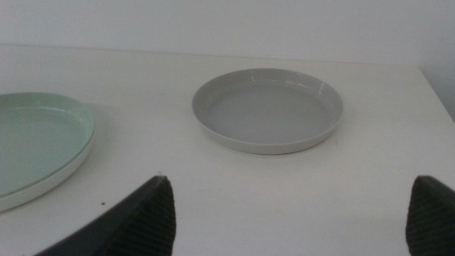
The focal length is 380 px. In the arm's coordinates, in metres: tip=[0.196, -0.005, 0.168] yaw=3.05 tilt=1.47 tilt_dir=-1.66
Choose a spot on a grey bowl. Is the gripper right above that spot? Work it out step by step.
Grey bowl: pixel (268, 111)
Going straight down, the gripper lands: below the image
Gap right in the image: about -0.007 m
Gap up in the image: about 0.329 m
Image right, in the arm's axes = (cos(yaw), sin(yaw)) = (cos(3.05), sin(3.05)) = (-0.996, 0.091)
Image up, in the arm's axes = (-sin(yaw), cos(yaw)) = (-0.091, -0.996)
Move = gap right * image right + gap up * image up = -0.007 * (-0.996, 0.091) + 0.329 * (-0.091, -0.996) = (-0.023, -0.328) m
Target = tip + move = (0.196, -0.005) + (-0.023, -0.328) = (0.173, -0.333) m
Distance to move = sqrt((-0.023)^2 + (-0.328)^2) = 0.329 m
Lined up (within 0.02 m)? 0.329 >= 0.02, so no
